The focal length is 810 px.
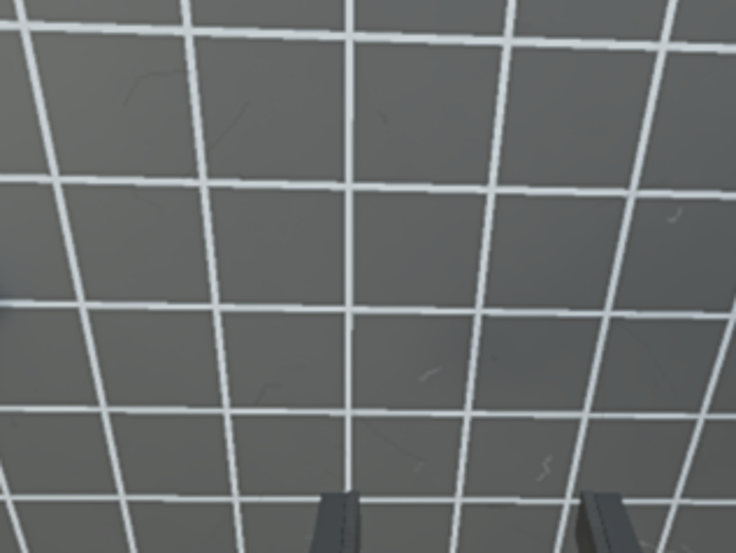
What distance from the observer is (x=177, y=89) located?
146 mm

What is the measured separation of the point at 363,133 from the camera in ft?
0.490

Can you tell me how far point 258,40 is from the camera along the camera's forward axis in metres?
0.142

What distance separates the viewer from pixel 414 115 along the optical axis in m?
0.148

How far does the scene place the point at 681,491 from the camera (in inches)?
7.56
